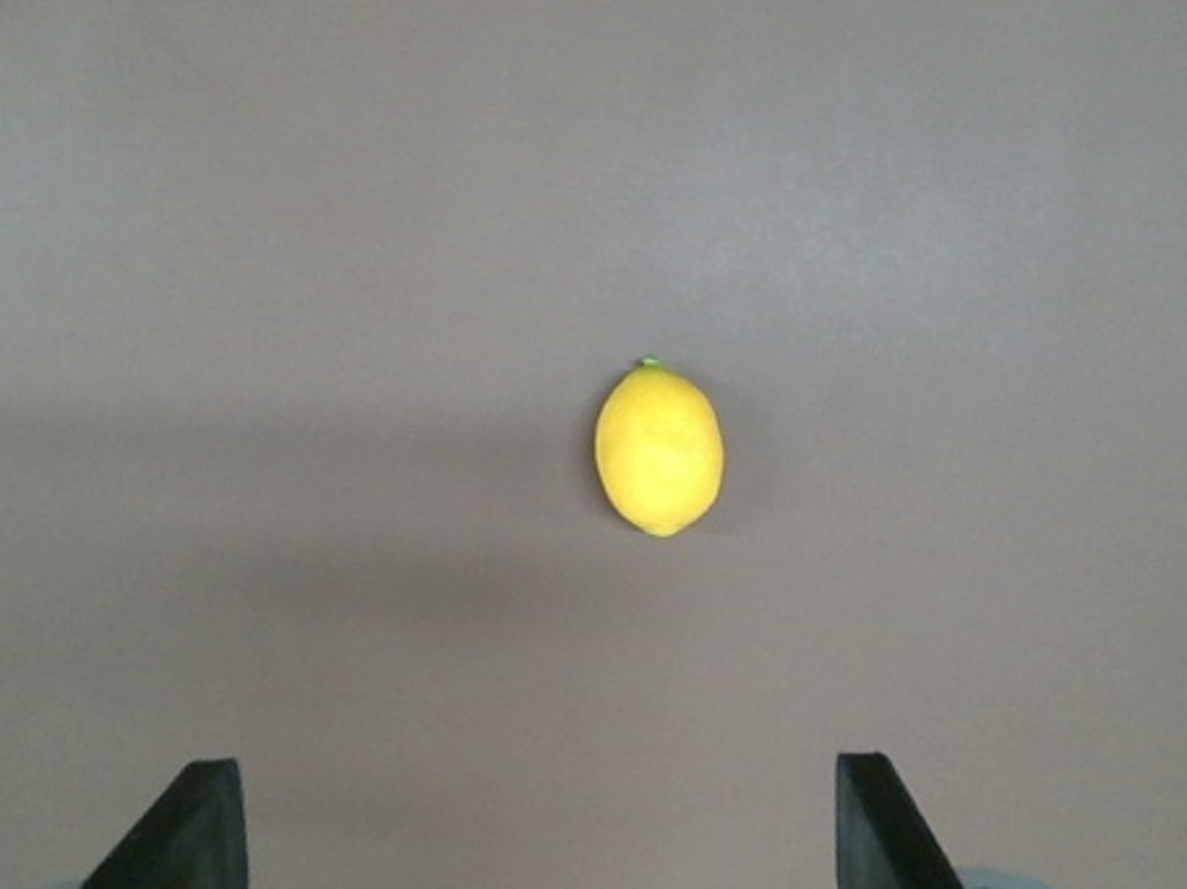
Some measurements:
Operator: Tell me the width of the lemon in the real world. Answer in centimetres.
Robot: 7 cm
